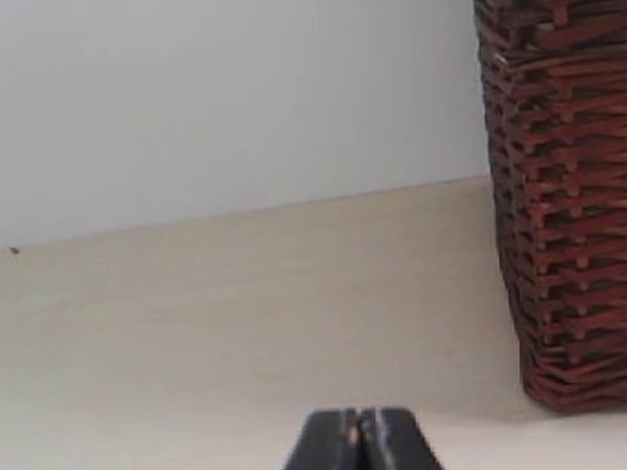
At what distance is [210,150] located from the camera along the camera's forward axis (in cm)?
68.7

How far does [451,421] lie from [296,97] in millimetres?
288

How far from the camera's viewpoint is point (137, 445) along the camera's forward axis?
506 millimetres

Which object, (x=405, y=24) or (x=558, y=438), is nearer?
(x=558, y=438)

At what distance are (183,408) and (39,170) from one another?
26.1 cm

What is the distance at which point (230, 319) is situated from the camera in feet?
1.952

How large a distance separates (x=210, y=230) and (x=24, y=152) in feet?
0.489

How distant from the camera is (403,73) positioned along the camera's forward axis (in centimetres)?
65.8

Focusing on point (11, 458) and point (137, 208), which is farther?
point (137, 208)

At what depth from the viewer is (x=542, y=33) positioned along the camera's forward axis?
0.350 m

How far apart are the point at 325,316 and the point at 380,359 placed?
0.199 feet

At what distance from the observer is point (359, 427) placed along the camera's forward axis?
0.356ft

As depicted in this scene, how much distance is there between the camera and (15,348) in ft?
1.987

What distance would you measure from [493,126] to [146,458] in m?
0.264

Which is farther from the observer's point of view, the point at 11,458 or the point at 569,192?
the point at 11,458

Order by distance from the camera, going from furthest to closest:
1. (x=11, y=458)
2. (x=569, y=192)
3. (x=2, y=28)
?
1. (x=2, y=28)
2. (x=11, y=458)
3. (x=569, y=192)

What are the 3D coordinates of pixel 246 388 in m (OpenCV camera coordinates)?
(-0.039, 0.091, 0.532)

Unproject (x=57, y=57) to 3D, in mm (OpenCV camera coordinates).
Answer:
(-181, -126, 645)

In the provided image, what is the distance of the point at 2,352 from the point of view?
60.6 cm

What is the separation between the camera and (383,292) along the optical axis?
59.3 centimetres

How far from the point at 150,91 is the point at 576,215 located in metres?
0.366

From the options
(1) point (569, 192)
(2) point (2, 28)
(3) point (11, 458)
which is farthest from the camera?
(2) point (2, 28)

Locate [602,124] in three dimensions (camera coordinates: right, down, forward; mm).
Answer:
(120, -46, 370)
